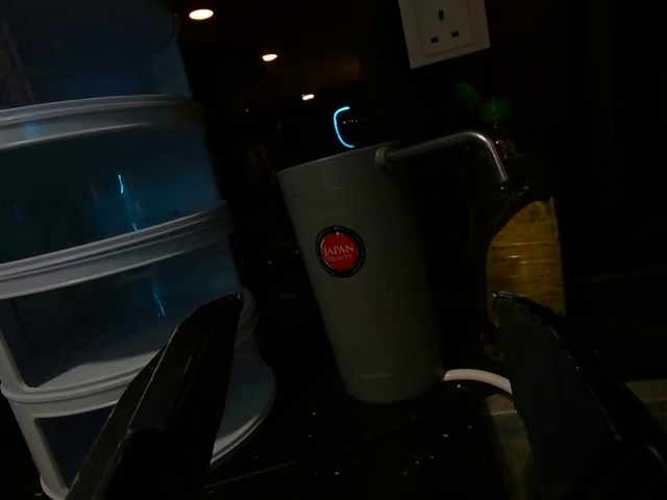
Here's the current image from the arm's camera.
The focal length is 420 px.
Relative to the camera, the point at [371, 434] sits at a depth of 0.362 metres.
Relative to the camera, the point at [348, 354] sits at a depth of 0.396 metres.
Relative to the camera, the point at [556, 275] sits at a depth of 0.388 metres.
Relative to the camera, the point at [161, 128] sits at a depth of 0.335 metres.
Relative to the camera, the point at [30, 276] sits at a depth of 0.297 metres.
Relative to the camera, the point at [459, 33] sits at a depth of 0.404 metres.
